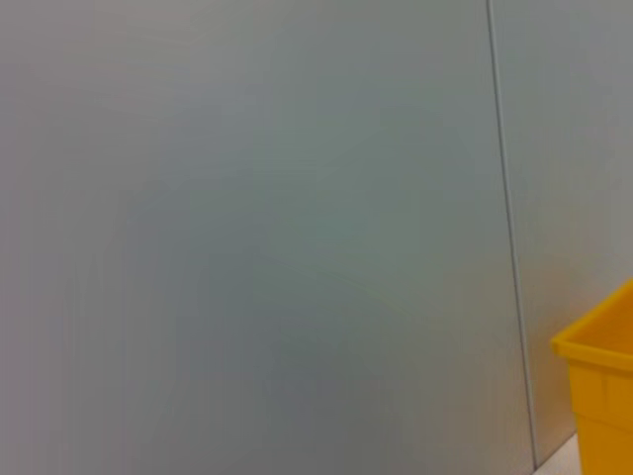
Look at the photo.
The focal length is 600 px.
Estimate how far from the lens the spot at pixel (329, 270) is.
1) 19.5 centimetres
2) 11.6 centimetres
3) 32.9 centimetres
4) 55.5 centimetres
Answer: 3
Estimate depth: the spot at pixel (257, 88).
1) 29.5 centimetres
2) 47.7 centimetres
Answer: 1
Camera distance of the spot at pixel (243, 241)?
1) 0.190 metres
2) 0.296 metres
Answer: 2
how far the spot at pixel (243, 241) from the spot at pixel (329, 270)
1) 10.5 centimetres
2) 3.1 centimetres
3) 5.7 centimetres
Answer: 3
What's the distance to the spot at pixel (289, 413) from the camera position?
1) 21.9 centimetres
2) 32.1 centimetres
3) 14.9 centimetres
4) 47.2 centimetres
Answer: 2
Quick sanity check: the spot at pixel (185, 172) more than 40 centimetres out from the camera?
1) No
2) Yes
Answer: 1
